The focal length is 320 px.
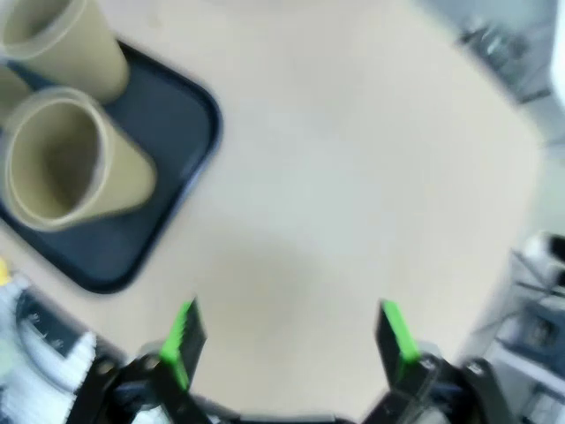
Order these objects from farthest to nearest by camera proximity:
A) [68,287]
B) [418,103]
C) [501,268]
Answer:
[501,268] → [418,103] → [68,287]

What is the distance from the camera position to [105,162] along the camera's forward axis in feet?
0.545

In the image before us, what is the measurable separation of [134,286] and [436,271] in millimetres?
369

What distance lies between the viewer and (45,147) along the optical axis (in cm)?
19.1

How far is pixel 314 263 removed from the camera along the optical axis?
13.95 inches

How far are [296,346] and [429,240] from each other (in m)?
0.211

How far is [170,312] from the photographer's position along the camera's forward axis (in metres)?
0.330

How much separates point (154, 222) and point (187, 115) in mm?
119

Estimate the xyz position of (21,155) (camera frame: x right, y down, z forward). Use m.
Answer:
(-0.180, -0.044, 0.164)

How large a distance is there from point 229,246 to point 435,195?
0.260 metres

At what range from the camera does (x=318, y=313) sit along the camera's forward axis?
1.175ft

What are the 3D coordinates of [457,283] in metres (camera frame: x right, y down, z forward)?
(0.238, 0.087, 0.391)

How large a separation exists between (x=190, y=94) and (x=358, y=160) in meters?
0.202

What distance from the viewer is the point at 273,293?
34.8cm

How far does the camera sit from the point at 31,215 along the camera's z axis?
0.159 meters

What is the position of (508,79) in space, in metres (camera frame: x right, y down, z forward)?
(1.201, -0.747, 1.300)

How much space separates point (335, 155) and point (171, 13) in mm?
264

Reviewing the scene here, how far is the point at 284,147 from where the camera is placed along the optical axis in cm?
34.3

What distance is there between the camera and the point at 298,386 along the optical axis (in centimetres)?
36.0

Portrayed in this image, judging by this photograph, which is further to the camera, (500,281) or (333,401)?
(500,281)

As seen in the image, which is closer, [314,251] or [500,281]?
[314,251]

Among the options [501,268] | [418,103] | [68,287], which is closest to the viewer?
[68,287]

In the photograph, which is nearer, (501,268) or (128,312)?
(128,312)
